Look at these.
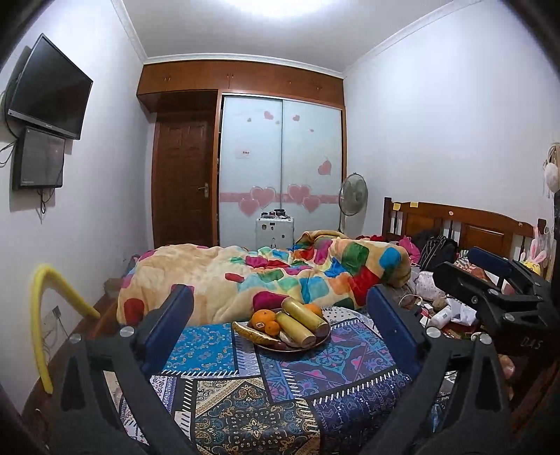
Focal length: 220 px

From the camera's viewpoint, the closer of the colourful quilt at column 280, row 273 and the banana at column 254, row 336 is the banana.
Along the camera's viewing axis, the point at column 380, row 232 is 1.9 meters out.
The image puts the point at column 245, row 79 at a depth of 2.0 meters.
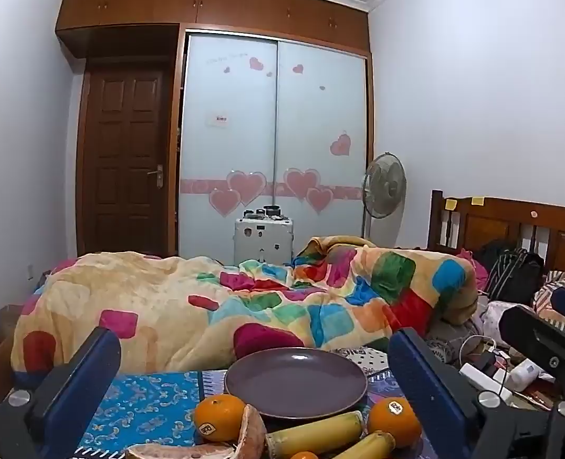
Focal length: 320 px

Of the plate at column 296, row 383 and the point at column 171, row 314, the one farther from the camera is the point at column 171, row 314.
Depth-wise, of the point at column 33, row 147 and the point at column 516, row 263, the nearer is the point at column 516, row 263.
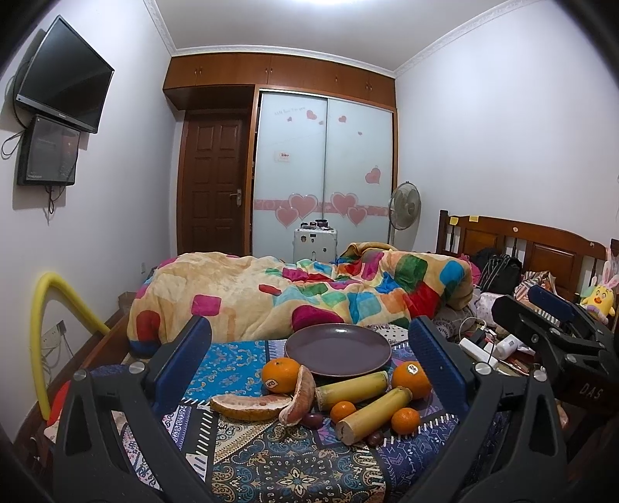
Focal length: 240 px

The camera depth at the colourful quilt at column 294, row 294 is 0.7 meters.
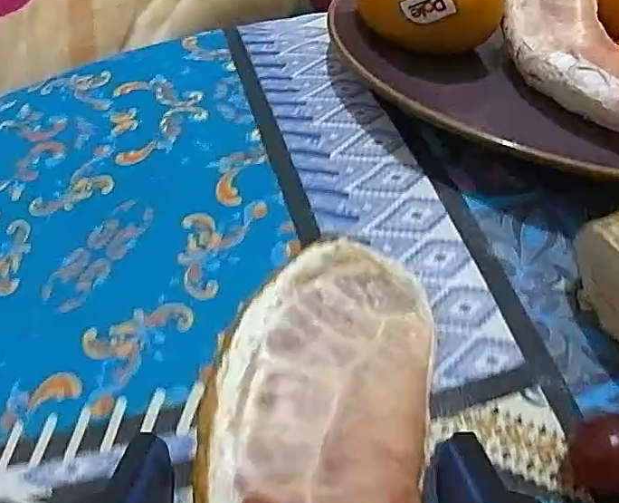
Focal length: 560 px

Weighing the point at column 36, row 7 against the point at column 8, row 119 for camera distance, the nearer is the point at column 8, row 119.
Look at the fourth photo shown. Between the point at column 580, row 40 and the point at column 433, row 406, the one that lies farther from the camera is the point at column 580, row 40.
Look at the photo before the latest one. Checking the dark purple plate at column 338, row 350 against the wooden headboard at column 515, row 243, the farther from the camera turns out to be the wooden headboard.
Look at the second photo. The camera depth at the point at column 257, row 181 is 2.3 meters.
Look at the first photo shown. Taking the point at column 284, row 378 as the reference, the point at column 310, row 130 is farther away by 2.0 meters.
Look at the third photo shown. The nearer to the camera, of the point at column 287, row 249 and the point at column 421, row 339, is the point at column 421, row 339.
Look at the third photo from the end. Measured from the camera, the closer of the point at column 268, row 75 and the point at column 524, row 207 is the point at column 524, row 207.
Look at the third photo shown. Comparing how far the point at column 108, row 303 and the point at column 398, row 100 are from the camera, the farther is the point at column 398, row 100.
